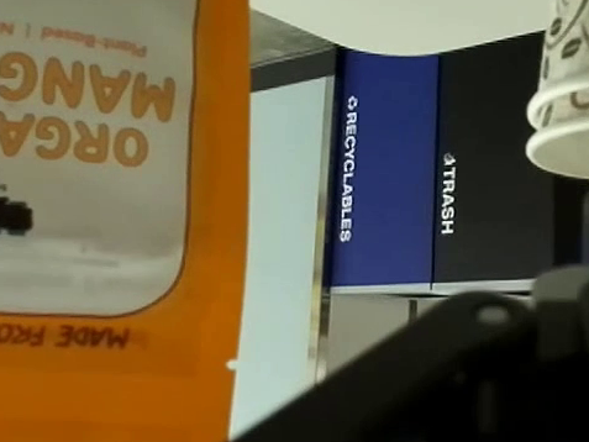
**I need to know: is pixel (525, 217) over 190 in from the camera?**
Nope.

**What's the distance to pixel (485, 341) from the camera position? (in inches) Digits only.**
4.4

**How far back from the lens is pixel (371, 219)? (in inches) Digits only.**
104.1

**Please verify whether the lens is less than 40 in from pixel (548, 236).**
Nope.

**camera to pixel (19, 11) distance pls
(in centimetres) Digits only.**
22.7

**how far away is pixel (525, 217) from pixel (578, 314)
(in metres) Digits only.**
2.176

